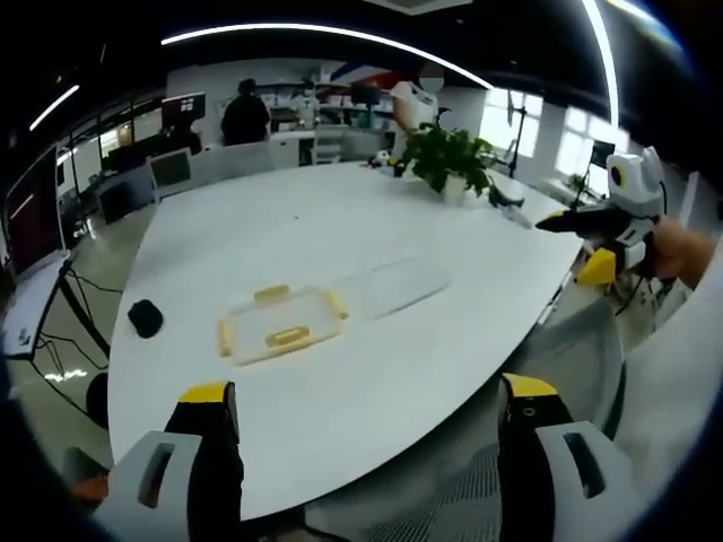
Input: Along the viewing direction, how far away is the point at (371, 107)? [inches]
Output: 136.8 in
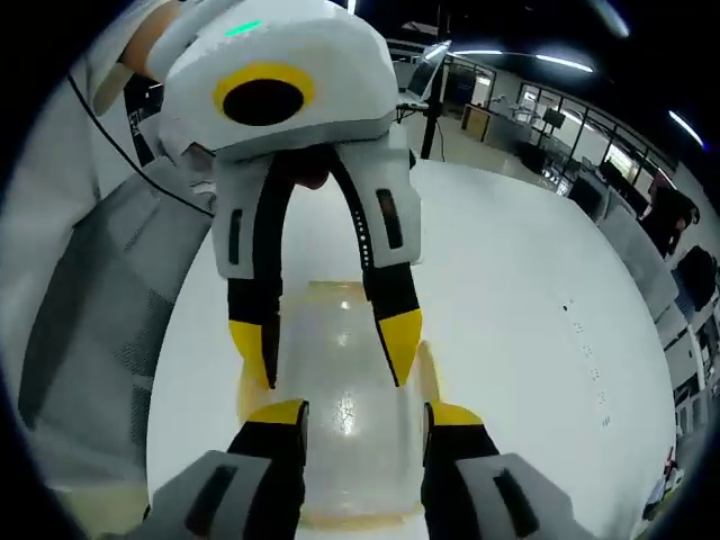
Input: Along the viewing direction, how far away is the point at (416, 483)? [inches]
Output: 6.0 in
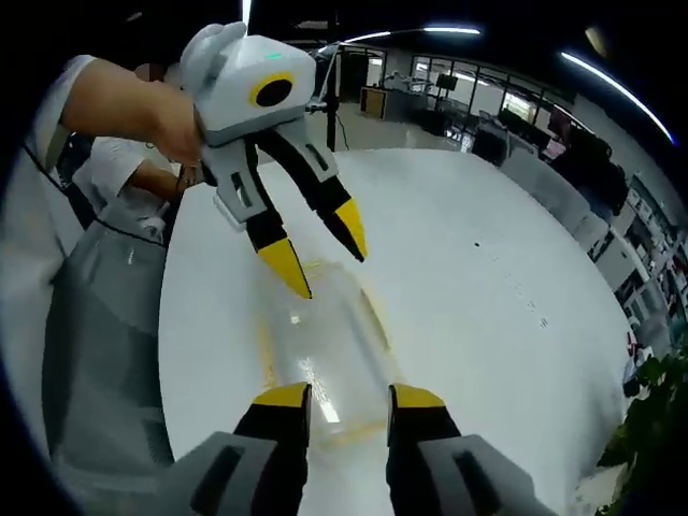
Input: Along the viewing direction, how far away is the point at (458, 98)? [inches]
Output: 137.3 in
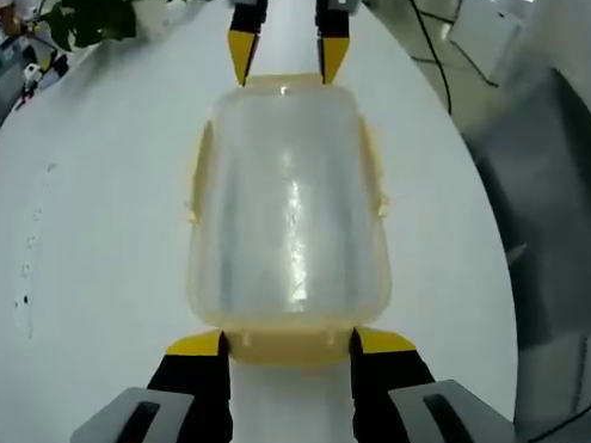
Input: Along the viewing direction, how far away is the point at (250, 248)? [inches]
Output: 7.7 in
